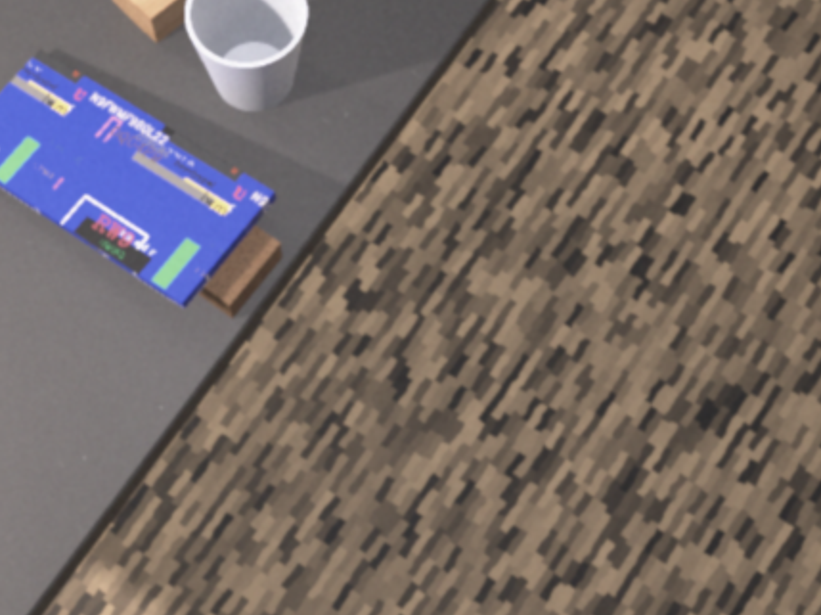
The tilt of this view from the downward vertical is 20°.
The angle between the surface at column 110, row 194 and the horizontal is 9°.
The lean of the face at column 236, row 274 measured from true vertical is 89°.
